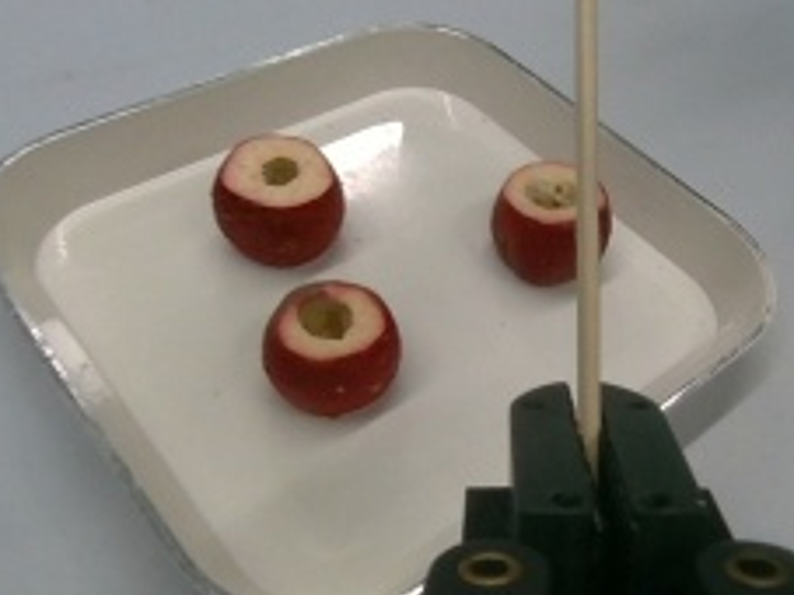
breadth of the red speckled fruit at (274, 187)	3 centimetres
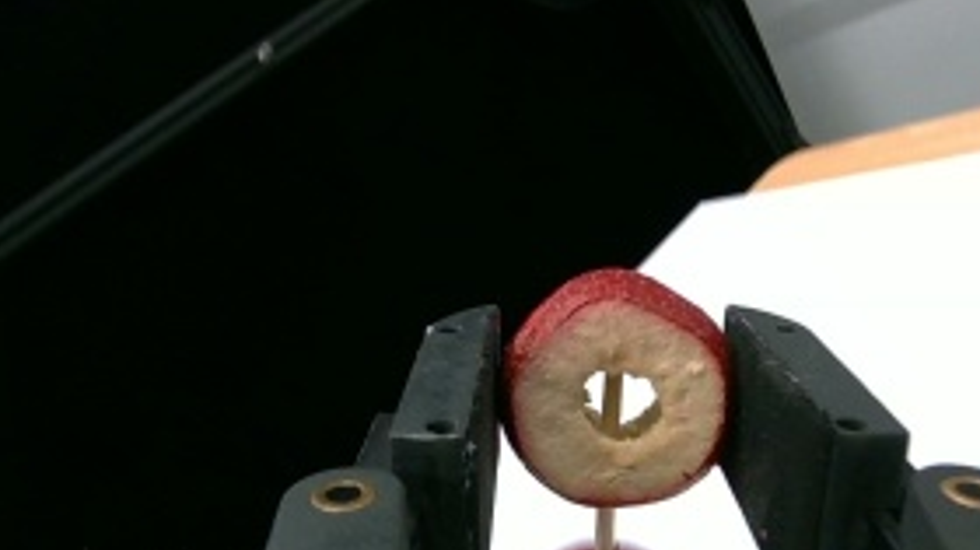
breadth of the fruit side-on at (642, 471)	3 centimetres
